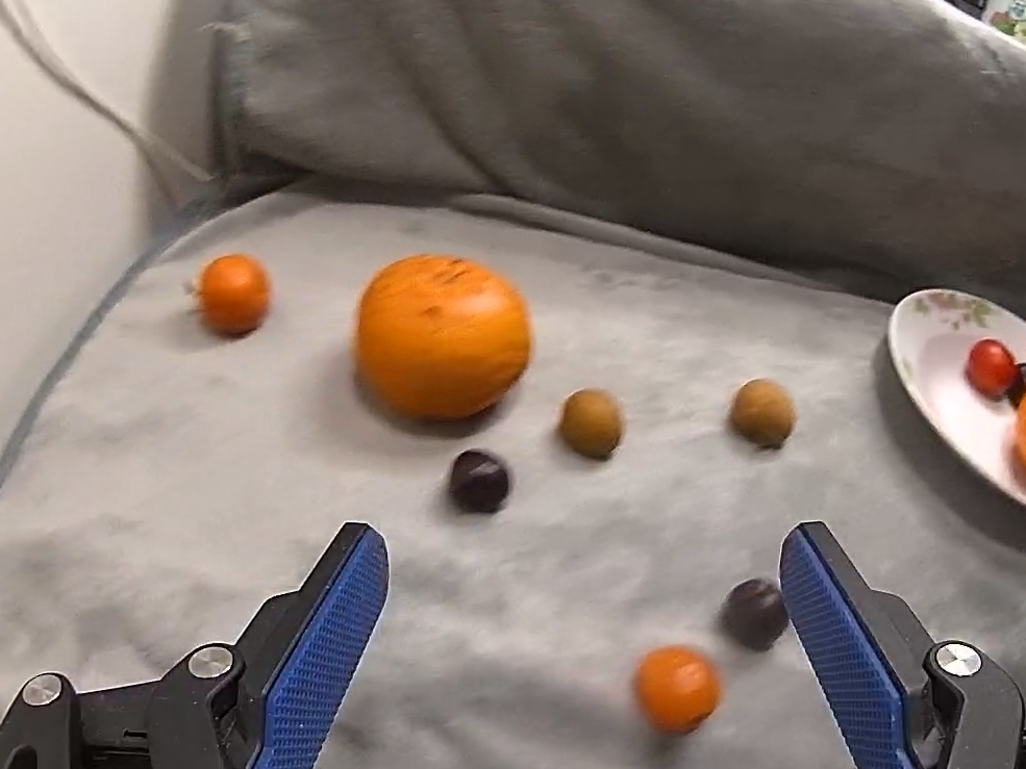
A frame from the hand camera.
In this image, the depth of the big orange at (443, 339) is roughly 22.9 centimeters.
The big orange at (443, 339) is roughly 6.8 centimeters across.
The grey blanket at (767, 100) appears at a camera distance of 31.3 centimeters.
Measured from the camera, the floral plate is 34.5 centimeters away.
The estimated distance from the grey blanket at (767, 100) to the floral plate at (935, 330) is 17.0 centimeters.
